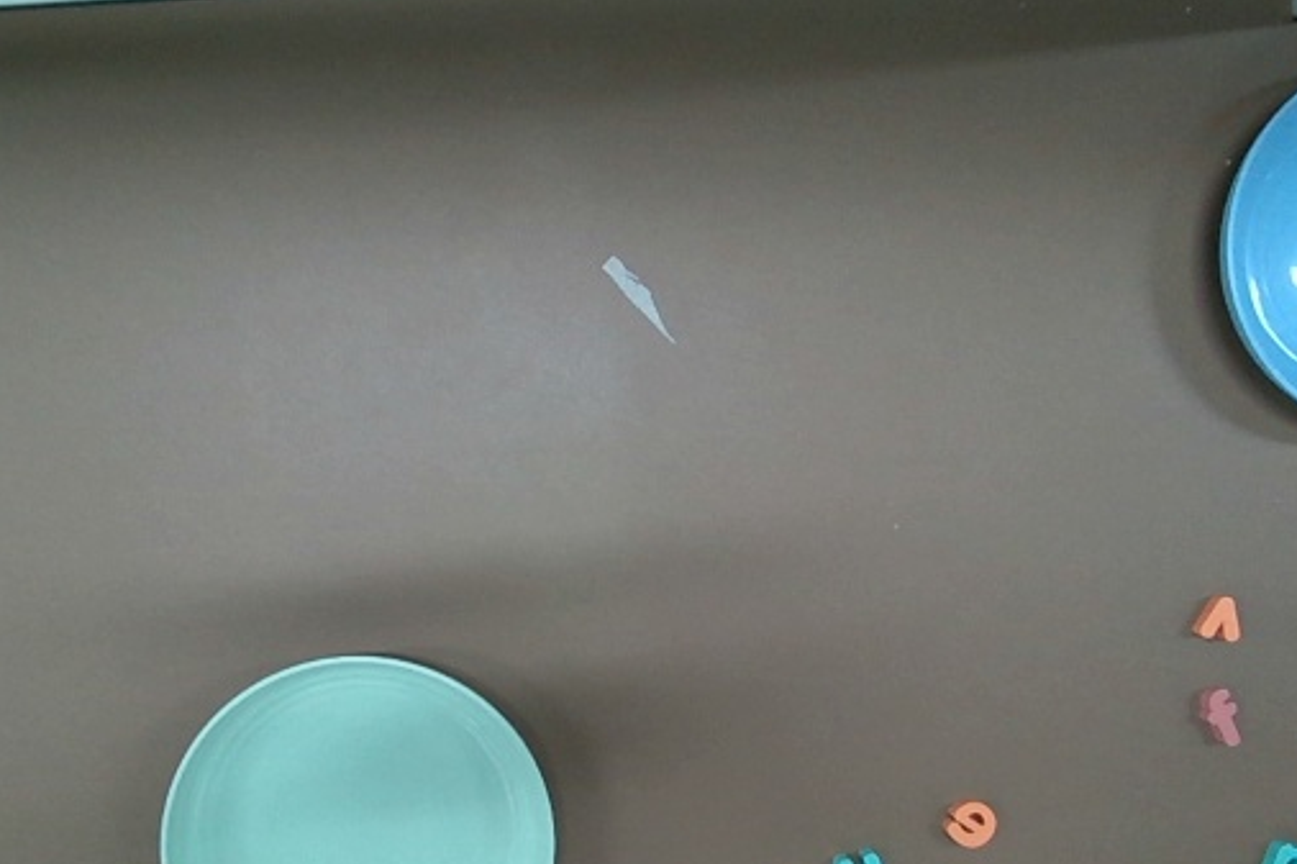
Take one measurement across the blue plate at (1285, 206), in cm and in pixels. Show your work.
Actual size ≈ 14.4 cm
Edge pixels: (1284, 106), (1284, 390)
Size in pixels = 390 - 106 = 284 px
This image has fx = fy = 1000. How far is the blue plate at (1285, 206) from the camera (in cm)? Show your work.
Distance from the camera = focal length · actual size / size in pixels = 1000 · 14.4 / 284 = 50.7 cm
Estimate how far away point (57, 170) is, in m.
0.492
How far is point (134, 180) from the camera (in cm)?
49.5
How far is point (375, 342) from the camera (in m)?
0.507
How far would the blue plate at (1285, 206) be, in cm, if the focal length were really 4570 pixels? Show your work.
Distance from the camera = focal length · actual size / size in pixels = 4570 · 14.4 / 284 = 231.7 cm
